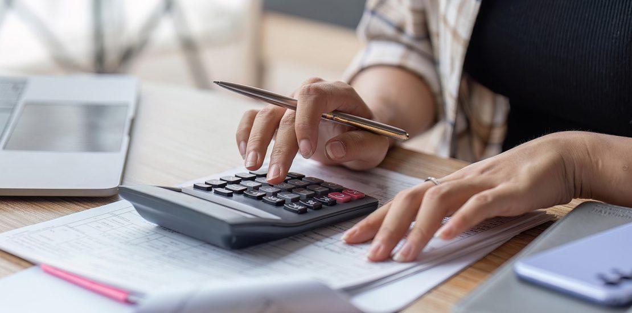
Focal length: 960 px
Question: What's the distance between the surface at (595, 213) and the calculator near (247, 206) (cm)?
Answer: 26.6 cm

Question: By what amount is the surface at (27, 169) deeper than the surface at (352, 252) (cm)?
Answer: 13.0 cm

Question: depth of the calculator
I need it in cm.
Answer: 72.2 cm

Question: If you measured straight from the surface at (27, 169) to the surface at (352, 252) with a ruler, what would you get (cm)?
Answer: 31.0 cm

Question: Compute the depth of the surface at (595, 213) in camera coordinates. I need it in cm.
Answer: 73.5 cm

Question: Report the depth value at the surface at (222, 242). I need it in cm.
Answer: 68.7 cm

